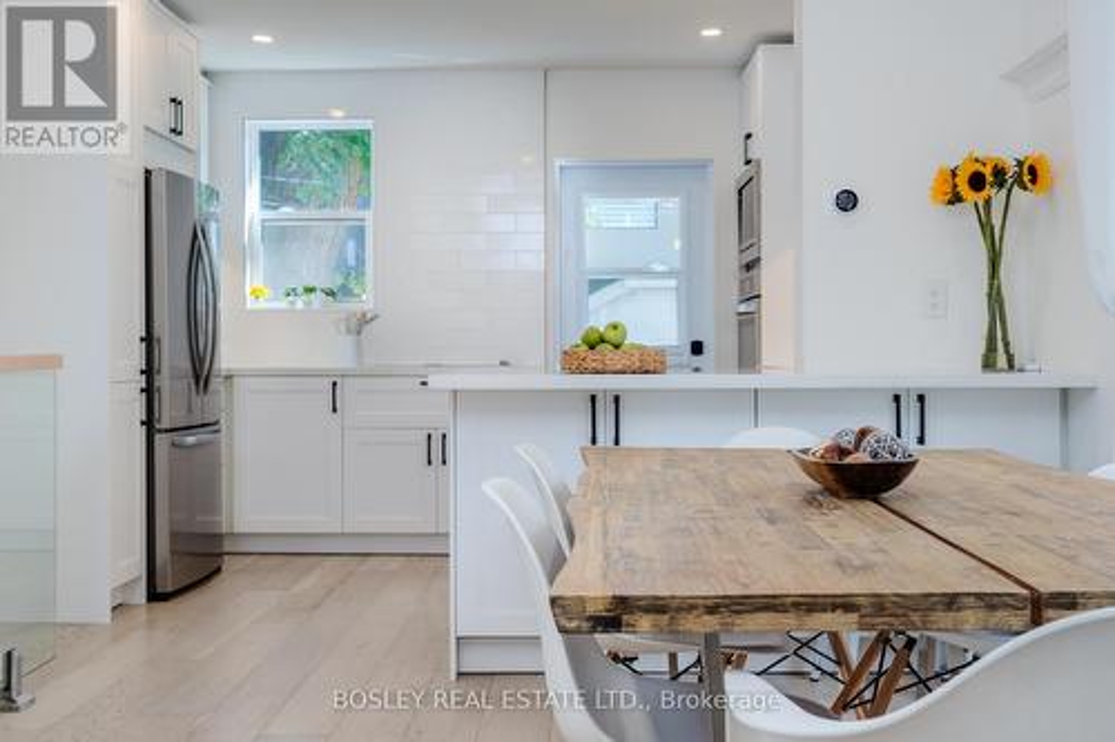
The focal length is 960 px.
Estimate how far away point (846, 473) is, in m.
1.724
